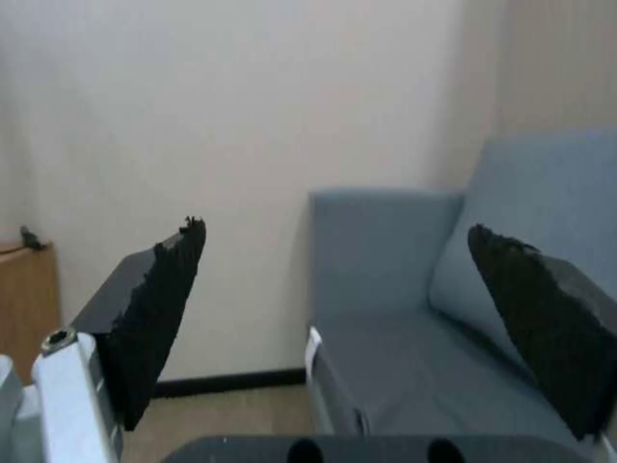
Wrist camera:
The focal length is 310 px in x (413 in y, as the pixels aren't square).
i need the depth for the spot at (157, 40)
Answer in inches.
40 in from the camera.

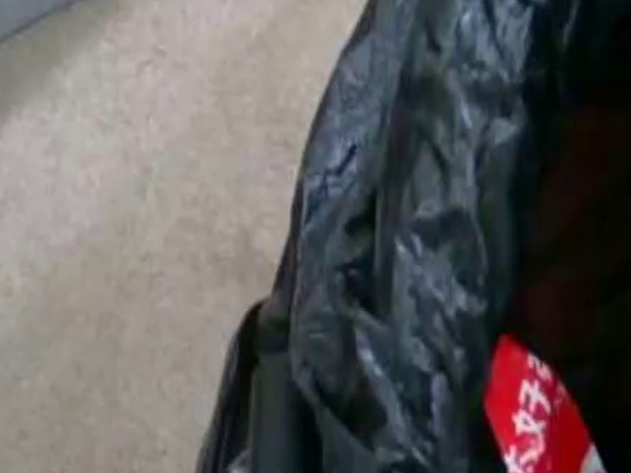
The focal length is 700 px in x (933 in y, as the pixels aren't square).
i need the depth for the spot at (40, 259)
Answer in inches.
20 in from the camera.

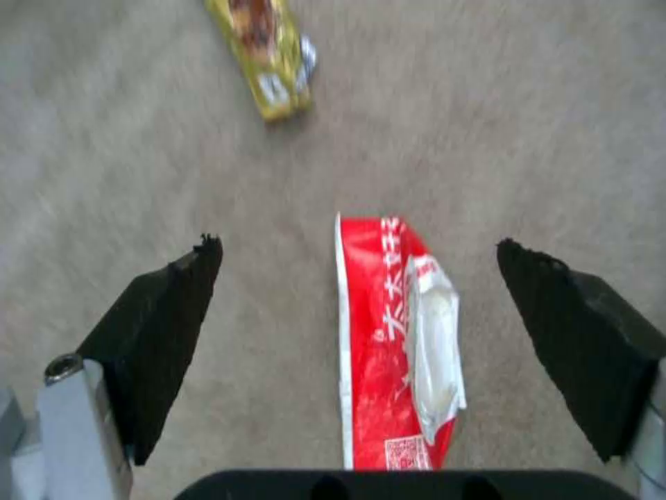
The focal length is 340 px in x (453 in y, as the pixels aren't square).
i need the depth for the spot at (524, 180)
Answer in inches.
12 in from the camera.

